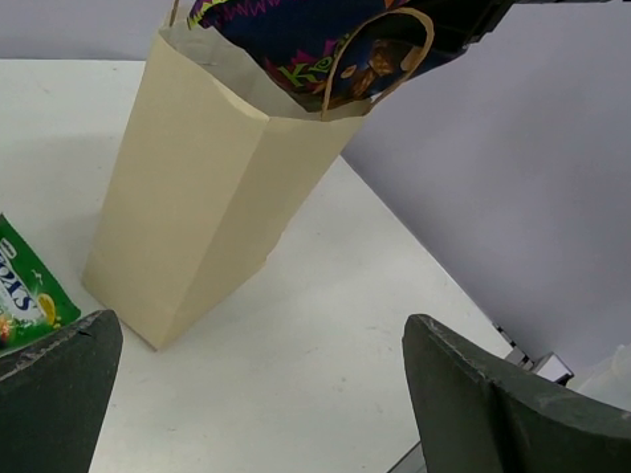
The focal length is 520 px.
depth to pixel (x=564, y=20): 0.738 m
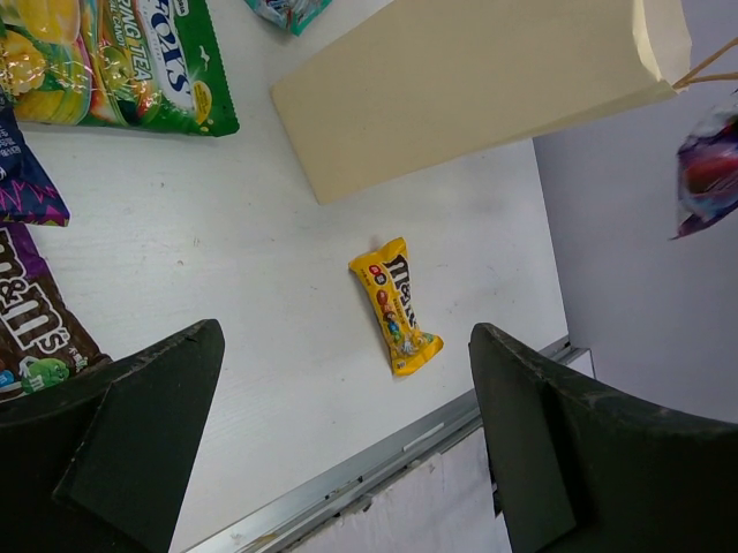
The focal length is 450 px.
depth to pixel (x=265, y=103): 0.387 m
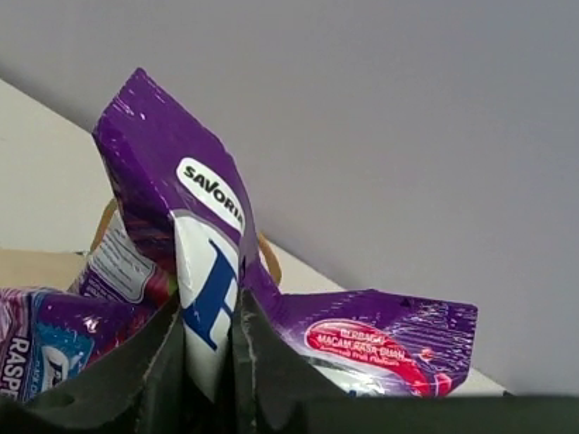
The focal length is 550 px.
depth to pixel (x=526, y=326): 0.613 m
